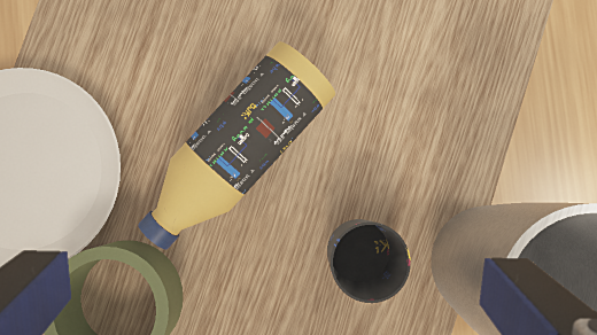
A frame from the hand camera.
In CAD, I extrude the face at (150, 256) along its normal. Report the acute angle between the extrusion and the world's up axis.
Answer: 90 degrees
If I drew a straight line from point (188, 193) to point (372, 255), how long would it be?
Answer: 15.9cm
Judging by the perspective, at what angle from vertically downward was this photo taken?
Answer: 3 degrees
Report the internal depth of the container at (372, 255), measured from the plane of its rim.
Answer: 6.2cm
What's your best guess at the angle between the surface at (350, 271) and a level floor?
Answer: 1 degree
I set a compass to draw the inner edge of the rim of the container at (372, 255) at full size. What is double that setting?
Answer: 5.2cm
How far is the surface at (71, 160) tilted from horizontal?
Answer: 0 degrees
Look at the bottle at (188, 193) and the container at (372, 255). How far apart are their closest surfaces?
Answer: 7.2cm
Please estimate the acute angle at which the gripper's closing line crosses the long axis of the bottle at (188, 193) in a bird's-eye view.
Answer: 49 degrees
